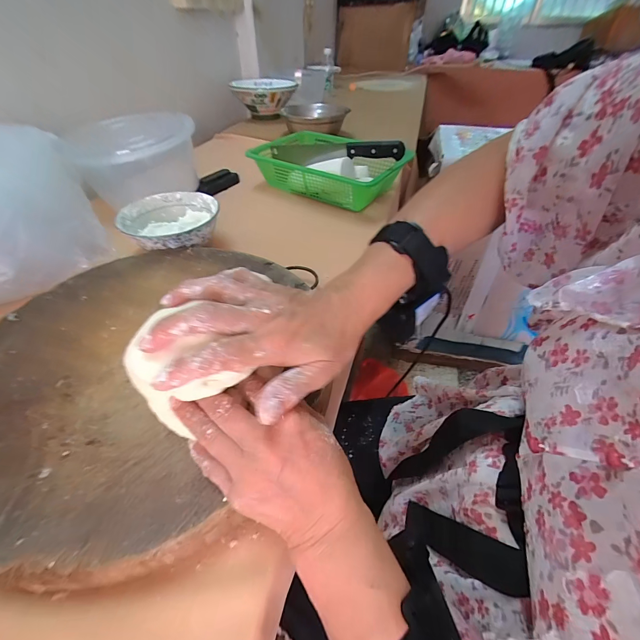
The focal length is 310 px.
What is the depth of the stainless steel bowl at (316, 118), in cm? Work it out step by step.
Edges: (281, 113), (346, 116)
Actual size ≈ 19.0 cm
Size in the image = √((346 − 281)² + (116 − 113)²) = 65 px
Distance = focal length × actual size / size in the image = 310 × 19.0 / 65 = 90.6 cm
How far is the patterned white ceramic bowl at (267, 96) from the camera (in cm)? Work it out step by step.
Edges: (229, 86), (298, 86)
Actual size ≈ 23.7 cm
Size in the image = 298 − 229 = 69 px
Distance = focal length × actual size / size in the image = 310 × 23.7 / 69 = 106.5 cm
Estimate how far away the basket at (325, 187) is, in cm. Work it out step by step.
Edges: (245, 154), (400, 171)
Actual size ≈ 34.0 cm
Size in the image = √((400 − 245)² + (171 − 154)²) = 156 px
Distance = focal length × actual size / size in the image = 310 × 34.0 / 156 = 67.6 cm
